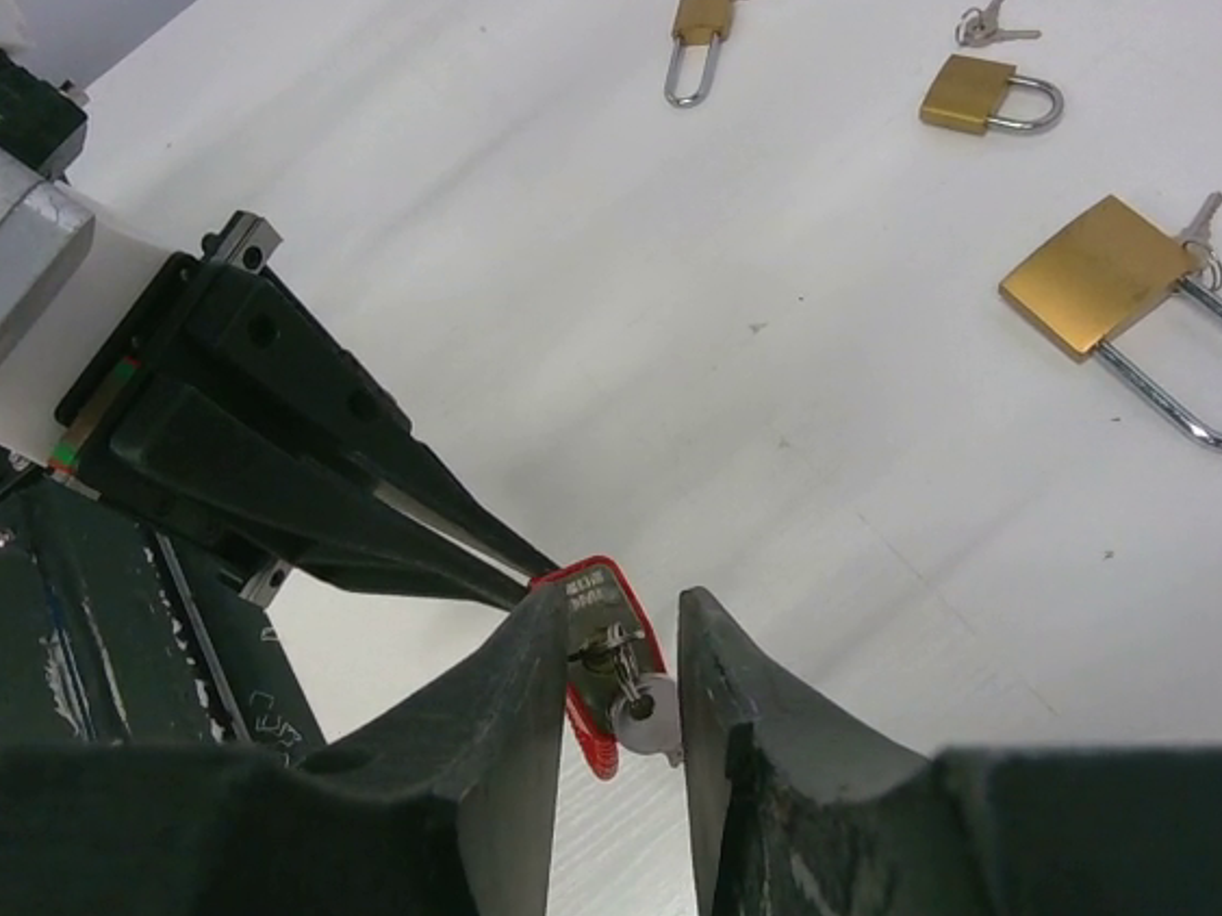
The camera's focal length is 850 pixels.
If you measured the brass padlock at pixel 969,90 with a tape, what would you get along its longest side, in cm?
5.8 cm
